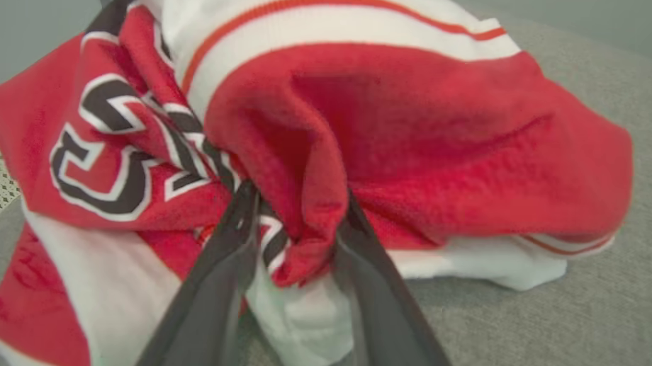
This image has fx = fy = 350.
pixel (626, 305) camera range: 13.9 cm.
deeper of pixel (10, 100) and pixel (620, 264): Pixel (620, 264).
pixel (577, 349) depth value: 12.9 cm.
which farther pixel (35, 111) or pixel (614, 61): Pixel (614, 61).
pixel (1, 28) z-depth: 47.5 cm.
